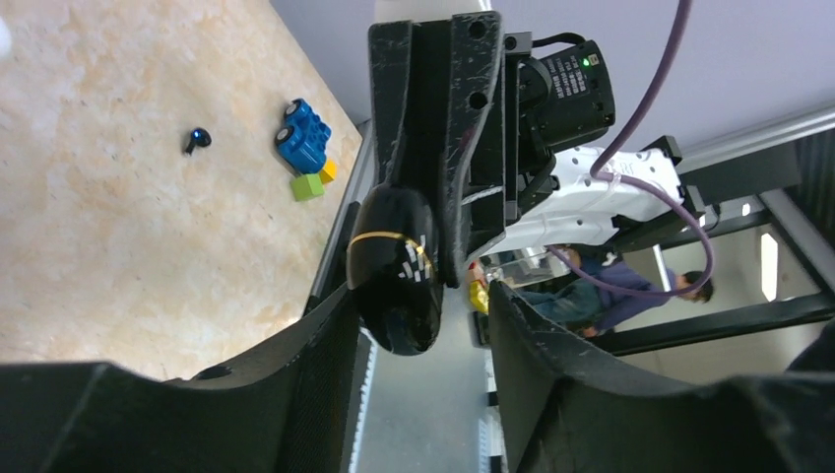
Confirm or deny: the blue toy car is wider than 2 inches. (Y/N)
Y
